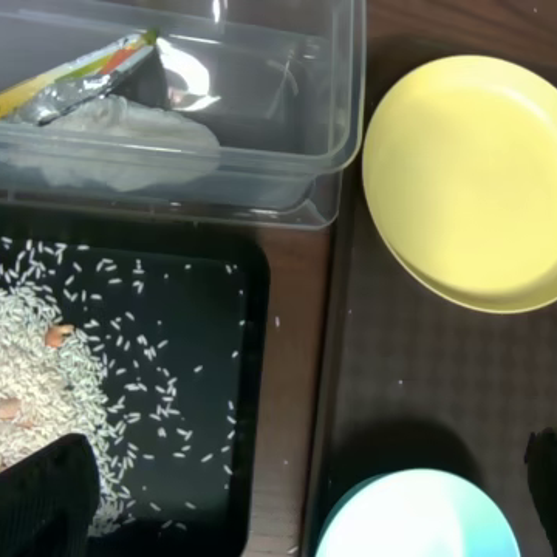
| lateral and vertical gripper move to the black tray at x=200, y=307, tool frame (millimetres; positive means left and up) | (67, -81) |
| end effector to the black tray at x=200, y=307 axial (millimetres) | 203 |
